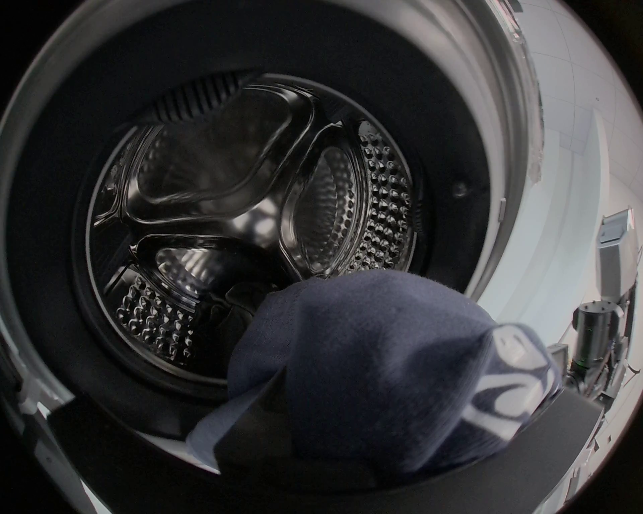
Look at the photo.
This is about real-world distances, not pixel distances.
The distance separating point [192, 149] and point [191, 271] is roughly 23.5 centimeters.
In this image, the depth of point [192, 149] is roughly 21.7 centimeters.
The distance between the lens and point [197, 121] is 20.1 centimeters.
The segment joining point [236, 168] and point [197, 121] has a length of 11.1 centimeters.
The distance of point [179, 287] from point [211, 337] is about 18.2 centimeters.
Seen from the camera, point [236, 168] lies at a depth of 25.2 centimeters.
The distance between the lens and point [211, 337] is 21.4 centimeters.
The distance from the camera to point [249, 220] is 28.9 centimeters.
